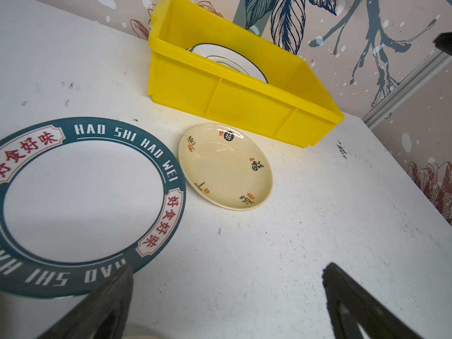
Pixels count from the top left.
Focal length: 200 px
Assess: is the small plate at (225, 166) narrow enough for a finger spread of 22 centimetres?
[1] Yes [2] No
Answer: 1
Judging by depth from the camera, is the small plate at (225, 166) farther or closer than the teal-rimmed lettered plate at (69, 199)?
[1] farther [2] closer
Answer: 1
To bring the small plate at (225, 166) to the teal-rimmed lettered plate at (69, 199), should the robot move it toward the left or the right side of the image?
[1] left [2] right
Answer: 1
